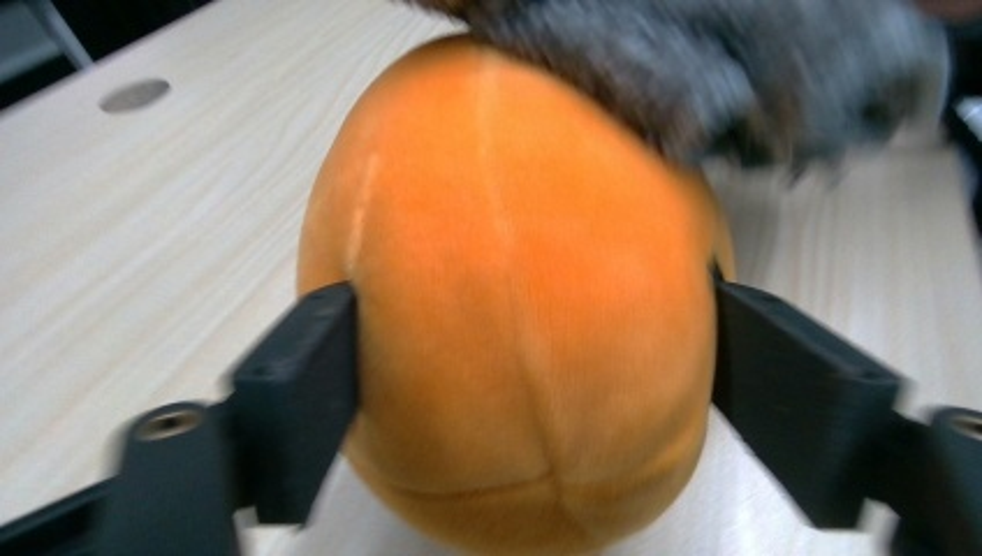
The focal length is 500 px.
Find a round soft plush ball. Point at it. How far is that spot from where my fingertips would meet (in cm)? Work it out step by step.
Where the fingertips would meet: pixel (533, 311), depth ≈ 11.4 cm
Round soft plush ball: pixel (522, 337), depth ≈ 7.8 cm
Ahead = object depth − fingertip depth = 7.8 − 11.4 = -3.6 cm
Right of the fingertips ≈ -0.5 cm
Down from the fingertips ≈ 0.2 cm
Distance = √(ahead² + right² + down²) = √((-3.6)² + (-0.5)² + 0.2²) = 3.6 cm
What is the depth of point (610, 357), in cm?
7.9
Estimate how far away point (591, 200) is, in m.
0.08
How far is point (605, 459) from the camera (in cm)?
8.1
